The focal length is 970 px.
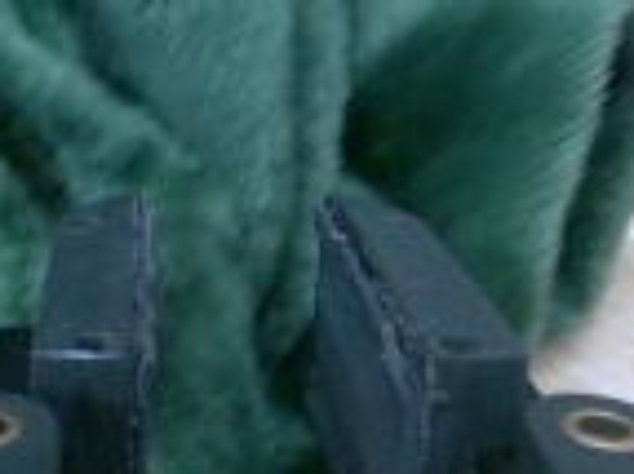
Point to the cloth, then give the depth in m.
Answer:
[188,15], 0.134 m

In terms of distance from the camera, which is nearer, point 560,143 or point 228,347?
point 228,347

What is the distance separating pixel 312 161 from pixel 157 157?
2.2 centimetres

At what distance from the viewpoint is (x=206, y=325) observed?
0.114 m

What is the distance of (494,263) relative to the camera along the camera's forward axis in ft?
0.447

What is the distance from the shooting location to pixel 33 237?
115 mm

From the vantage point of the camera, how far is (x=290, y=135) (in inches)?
4.96

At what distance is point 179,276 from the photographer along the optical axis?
115 millimetres

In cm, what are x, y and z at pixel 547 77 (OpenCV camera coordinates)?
(3.1, -2.2, 14.2)

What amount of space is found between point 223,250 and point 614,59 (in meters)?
0.068

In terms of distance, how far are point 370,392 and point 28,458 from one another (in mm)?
33

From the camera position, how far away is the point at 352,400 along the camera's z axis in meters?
0.092

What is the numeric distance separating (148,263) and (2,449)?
2.9 cm

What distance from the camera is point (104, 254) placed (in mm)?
87

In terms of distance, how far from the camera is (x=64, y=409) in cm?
7.3

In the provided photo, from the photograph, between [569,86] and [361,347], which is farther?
[569,86]

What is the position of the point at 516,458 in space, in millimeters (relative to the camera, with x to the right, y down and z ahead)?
(14, 16, 74)

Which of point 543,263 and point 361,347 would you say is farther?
point 543,263
